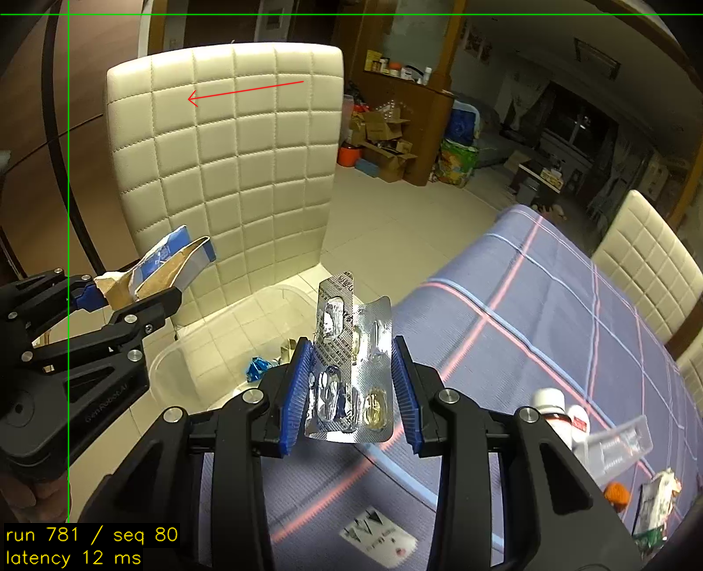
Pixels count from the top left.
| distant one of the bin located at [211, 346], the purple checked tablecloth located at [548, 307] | The bin |
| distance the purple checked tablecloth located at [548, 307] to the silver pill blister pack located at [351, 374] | 0.284 metres |
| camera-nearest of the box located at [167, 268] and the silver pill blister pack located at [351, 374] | The silver pill blister pack |
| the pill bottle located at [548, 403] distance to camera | 0.137 metres |
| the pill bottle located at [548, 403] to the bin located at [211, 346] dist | 0.398 metres |
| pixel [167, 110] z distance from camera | 0.236 metres |
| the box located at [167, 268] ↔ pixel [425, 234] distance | 1.698 metres |
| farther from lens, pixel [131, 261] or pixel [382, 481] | Pixel [131, 261] |
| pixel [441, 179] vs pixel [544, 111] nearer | Pixel [441, 179] |
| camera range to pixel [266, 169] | 0.401 metres |
